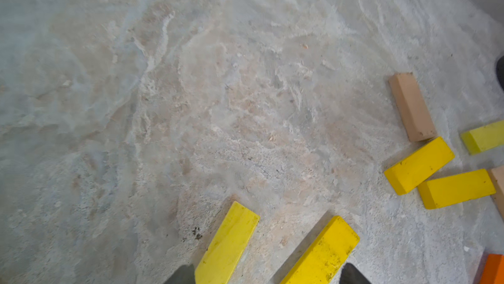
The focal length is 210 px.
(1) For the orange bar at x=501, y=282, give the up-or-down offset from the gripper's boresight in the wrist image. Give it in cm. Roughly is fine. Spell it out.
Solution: down: thirteen centimetres
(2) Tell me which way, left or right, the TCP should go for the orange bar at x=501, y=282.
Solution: right
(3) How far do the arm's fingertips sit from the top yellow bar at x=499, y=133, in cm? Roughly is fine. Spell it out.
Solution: thirty-seven centimetres
